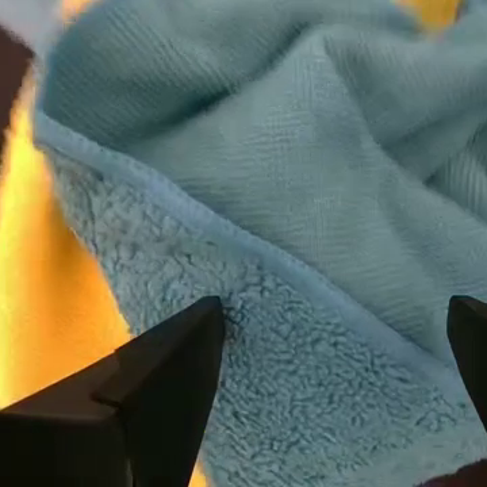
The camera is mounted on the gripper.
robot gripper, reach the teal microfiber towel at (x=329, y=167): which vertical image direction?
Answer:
Up.
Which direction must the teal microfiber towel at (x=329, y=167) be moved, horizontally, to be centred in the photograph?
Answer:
Left.
